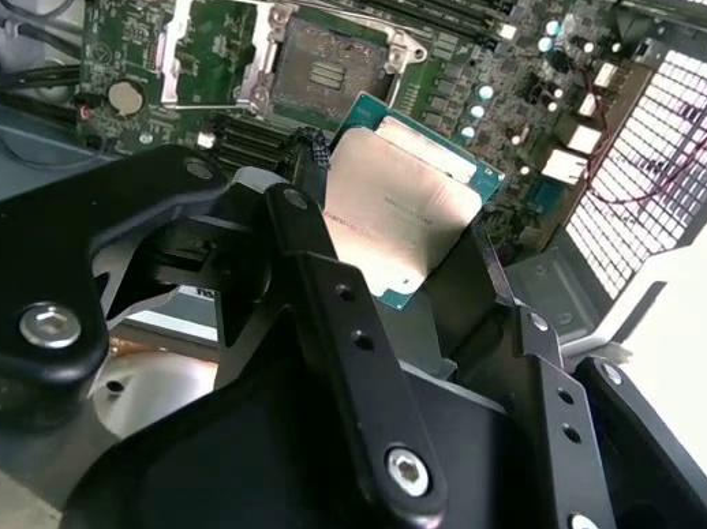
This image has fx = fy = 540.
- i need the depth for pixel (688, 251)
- It's about 0.211 meters away.
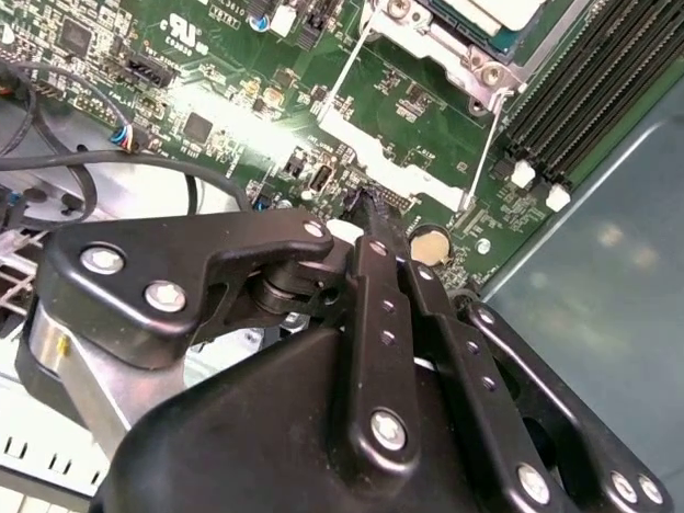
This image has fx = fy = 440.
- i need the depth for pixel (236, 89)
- It's about 0.188 meters away.
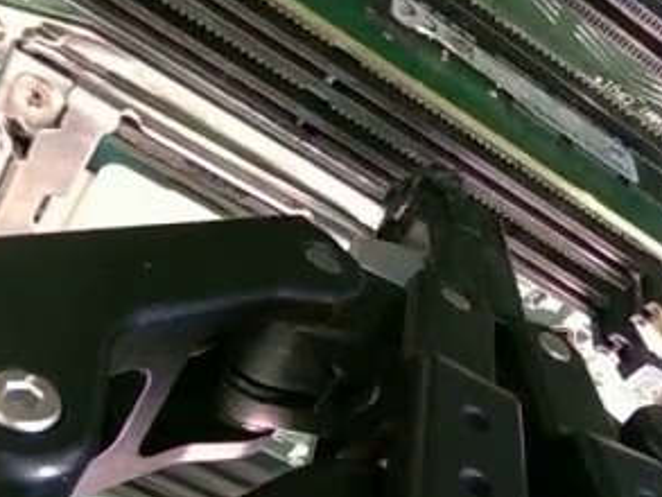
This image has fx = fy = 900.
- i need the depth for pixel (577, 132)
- It's about 0.139 meters away.
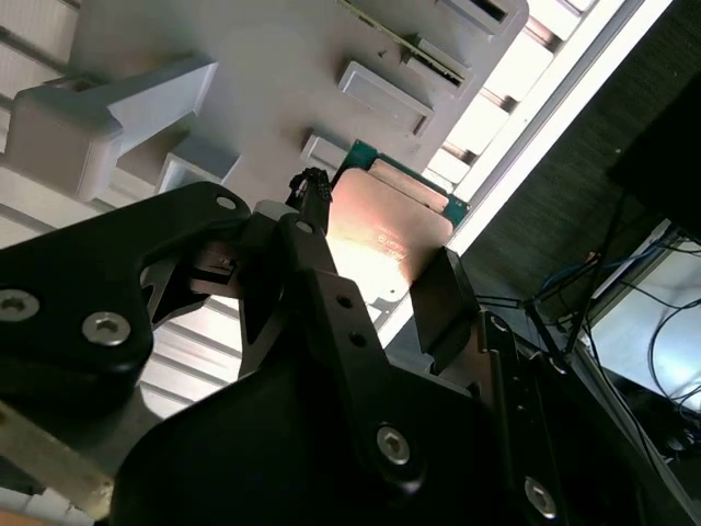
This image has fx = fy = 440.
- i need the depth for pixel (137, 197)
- It's about 0.303 meters away.
